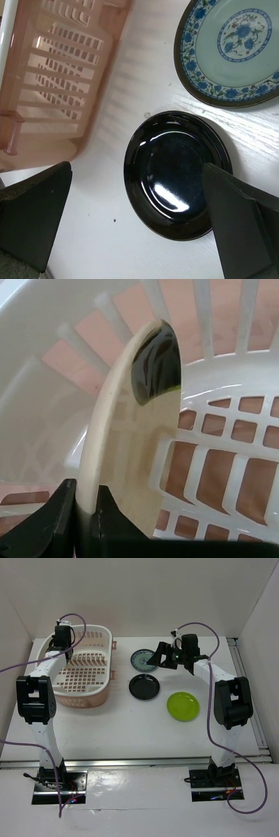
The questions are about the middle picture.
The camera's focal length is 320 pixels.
end effector tip to the cream plate seen at (136, 426) distance (inches): 1.6
